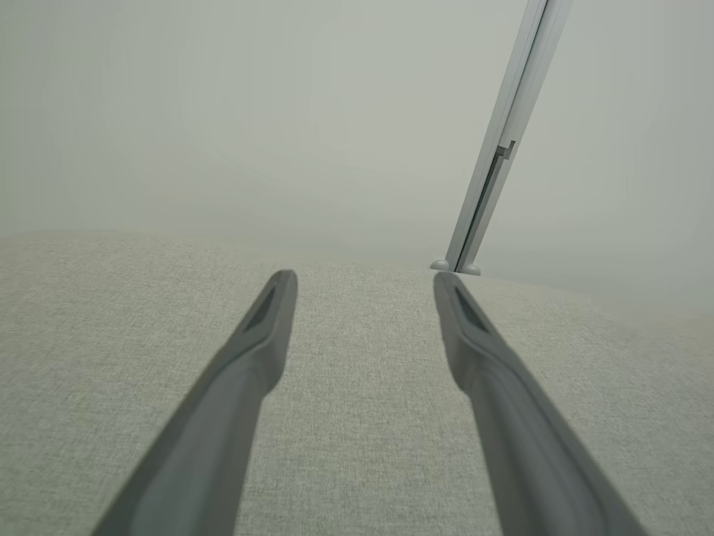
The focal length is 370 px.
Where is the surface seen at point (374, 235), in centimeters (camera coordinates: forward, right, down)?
(73.7, 3.7, -6.6)

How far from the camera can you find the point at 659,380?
311 millimetres

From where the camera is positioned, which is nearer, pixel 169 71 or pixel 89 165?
pixel 169 71

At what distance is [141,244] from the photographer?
0.40m

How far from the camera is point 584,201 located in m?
0.70

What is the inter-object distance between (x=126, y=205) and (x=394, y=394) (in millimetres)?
686

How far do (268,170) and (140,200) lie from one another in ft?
0.84

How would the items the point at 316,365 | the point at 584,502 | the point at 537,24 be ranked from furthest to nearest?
the point at 537,24 → the point at 316,365 → the point at 584,502

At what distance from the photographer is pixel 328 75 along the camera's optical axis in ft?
1.95

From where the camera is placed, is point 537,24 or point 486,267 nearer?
point 537,24

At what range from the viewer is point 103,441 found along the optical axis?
20.2 centimetres

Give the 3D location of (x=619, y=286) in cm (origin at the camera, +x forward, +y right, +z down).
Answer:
(79.5, 60.3, 4.4)

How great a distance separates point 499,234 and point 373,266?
41.4 centimetres

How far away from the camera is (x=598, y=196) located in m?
0.69

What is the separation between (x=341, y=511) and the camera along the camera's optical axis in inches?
7.37

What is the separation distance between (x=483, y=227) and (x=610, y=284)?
1.134 feet

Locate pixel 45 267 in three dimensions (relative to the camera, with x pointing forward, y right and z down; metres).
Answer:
(0.338, -0.283, 0.000)

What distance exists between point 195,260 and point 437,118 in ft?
1.53

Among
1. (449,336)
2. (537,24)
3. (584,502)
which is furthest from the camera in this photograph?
(537,24)

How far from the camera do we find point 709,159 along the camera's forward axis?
645 mm

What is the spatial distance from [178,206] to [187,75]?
0.780ft

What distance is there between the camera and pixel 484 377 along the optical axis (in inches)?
2.91
